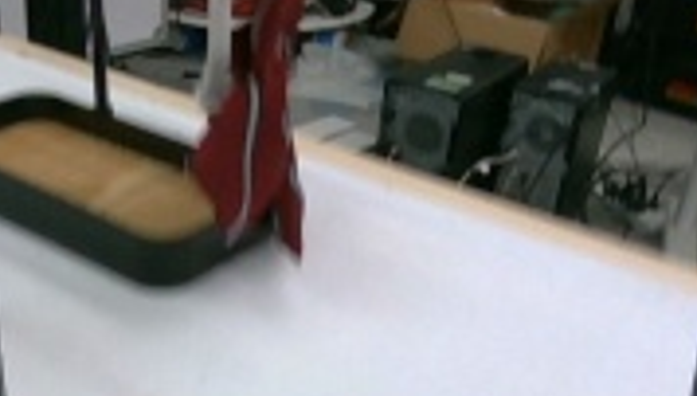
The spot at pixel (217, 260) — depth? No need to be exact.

404 millimetres.

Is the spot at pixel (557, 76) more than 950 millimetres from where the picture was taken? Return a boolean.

True

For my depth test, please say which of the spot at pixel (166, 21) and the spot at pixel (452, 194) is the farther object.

The spot at pixel (166, 21).

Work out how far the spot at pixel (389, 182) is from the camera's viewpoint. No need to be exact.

569 millimetres.

